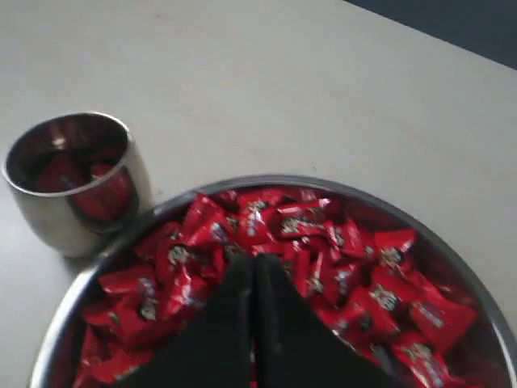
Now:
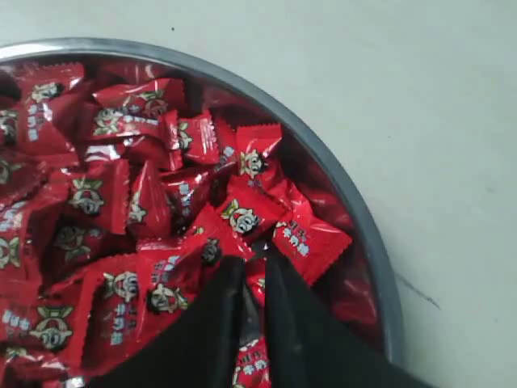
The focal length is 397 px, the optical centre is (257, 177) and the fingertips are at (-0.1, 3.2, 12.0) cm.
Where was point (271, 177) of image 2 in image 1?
[408, 268]
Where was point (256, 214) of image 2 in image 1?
[397, 296]
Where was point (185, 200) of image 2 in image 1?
[343, 282]
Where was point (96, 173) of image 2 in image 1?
[289, 258]
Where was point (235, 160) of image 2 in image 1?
[374, 256]
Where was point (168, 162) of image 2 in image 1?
[330, 254]
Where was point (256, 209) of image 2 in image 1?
[397, 292]
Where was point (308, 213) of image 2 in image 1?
[439, 296]
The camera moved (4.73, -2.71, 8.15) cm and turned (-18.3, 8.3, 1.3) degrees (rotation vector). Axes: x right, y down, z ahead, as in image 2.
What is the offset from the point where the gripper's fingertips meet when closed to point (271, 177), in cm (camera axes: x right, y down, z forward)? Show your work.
Same point in image 1: (408, 268)
Lens distortion: small
With the camera's turn undone = (408, 268) rotated by (18.3, -8.3, -1.3) degrees = (343, 136)
Disparity in x = 343 − 271 = 72 px
Pixels from centre = 343 − 257 = 86 px
Depth = (focal length × move right − pixels from centre × move ahead) / disparity = (397 × 4.73 − 86 × 8.15) / 72 = (1877.81 − 700.9) / 72 = 1176.91 / 72 = 16.3 cm
Right of the camera = (x − centre x) × depth / focal length = (271 − 257) × 16.3 / 397 = 0.6 cm
Down from the camera = (y − centre y) × depth / focal length = (177 − 177) × 16.3 / 397 = 0.0 cm
Offset = (right, down, depth) − fingertips = (0.6, 0.0, 16.3) − (-0.1, 3.2, 12.0) = (0.7, -3.2, 4.3) cm
Would closing now pinch that exact spot? no
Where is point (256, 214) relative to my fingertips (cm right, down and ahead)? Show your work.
Same point in image 1: (397, 296)
Lens distortion: small
With the camera's turn undone = (397, 296) rotated by (18.3, -8.3, -1.3) degrees = (332, 161)
Disparity in x = 332 − 256 = 76 px
Pixels from centre = 332 − 257 = 75 px
Depth = (focal length × move right − pixels from centre × move ahead) / disparity = (397 × 4.73 − 75 × 8.15) / 76 = (1877.81 − 611.25) / 76 = 1266.56 / 76 = 16.7 cm
Right of the camera = (x − centre x) × depth / focal length = (256 − 257) × 16.7 / 397 = 0.0 cm
Down from the camera = (y − centre y) × depth / focal length = (214 − 177) × 16.7 / 397 = 1.6 cm
Offset = (right, down, depth) − fingertips = (0.0, 1.6, 16.7) − (-0.1, 3.2, 12.0) = (0.1, -1.6, 4.7) cm
Would closing now pinch that exact spot? no
